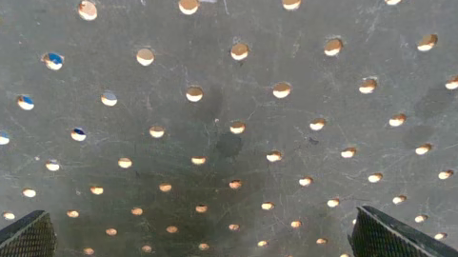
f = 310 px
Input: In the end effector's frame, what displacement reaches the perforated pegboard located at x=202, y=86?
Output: 0.001 m right; 0.040 m up; 0.020 m forward.
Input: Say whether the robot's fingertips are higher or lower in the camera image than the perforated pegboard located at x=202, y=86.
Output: Lower.
